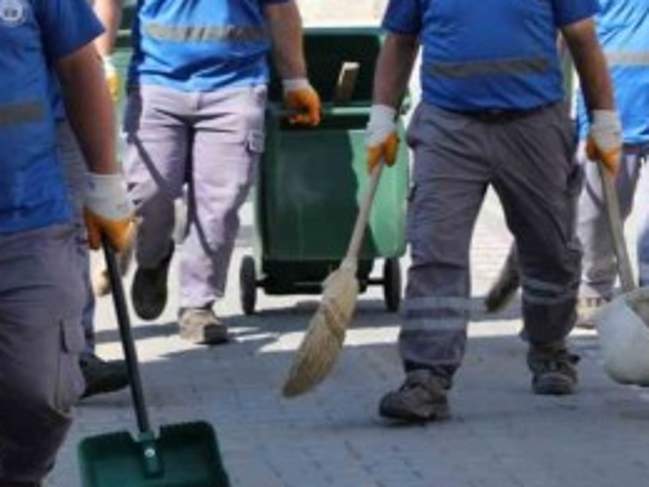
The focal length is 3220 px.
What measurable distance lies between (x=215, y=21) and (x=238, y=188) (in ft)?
1.98

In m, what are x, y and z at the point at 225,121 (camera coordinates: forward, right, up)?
(11.49, -0.35, 0.44)

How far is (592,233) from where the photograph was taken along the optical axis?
12.0 meters

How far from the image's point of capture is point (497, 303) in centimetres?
1255

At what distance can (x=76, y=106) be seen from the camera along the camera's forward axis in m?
7.34

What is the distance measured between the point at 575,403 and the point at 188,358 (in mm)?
1644

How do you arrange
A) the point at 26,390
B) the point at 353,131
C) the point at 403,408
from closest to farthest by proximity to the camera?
the point at 26,390 < the point at 403,408 < the point at 353,131

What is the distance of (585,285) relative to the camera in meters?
12.1

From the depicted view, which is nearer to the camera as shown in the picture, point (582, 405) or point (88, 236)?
point (88, 236)

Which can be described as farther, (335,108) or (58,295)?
(335,108)

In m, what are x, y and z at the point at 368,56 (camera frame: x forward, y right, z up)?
(13.07, 0.18, 0.76)

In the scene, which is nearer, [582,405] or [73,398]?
[73,398]

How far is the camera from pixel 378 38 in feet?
42.4

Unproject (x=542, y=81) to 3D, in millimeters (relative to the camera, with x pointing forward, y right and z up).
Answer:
(10069, 679, 506)

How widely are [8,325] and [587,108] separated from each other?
12.1ft

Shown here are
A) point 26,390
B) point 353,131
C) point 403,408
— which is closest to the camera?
point 26,390

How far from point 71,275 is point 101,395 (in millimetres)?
3307

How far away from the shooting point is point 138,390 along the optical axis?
24.4 feet

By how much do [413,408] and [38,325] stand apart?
2873 mm

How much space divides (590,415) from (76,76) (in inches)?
133

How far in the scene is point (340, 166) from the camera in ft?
40.0

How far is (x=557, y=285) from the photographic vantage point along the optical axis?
1039 cm

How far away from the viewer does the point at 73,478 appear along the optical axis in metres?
9.25
